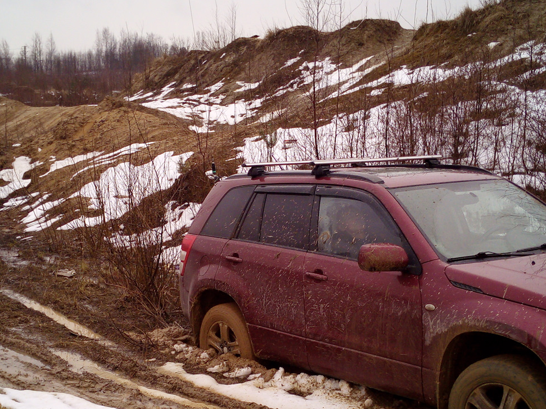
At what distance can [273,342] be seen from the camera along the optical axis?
5500 mm

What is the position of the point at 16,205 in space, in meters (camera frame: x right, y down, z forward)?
(-7.06, 0.06, 18.47)

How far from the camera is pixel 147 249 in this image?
8361mm

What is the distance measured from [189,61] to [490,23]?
94.9 feet

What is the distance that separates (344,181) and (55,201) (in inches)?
522

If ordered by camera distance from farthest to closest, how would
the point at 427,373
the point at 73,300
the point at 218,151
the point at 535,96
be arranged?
1. the point at 218,151
2. the point at 535,96
3. the point at 73,300
4. the point at 427,373

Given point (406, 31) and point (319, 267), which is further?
point (406, 31)

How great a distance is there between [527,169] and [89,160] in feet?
35.2

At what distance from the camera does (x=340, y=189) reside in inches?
206

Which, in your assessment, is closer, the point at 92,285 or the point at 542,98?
the point at 92,285

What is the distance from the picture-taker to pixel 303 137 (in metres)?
14.6

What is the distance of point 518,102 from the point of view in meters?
11.7

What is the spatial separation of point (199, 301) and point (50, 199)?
11.9 metres

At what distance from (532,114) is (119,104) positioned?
15.7 metres

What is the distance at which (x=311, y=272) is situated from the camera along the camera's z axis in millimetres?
5119

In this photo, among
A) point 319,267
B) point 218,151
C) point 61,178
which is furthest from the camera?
point 61,178

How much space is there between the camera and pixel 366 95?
16.7 metres

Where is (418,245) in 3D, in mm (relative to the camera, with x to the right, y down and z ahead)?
(984, 282, 4547)

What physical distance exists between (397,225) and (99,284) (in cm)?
623

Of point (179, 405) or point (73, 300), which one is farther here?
point (73, 300)

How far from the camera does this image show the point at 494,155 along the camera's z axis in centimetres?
1119

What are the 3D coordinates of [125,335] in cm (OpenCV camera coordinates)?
(-166, 146, 737)

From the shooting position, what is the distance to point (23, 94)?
6016 centimetres
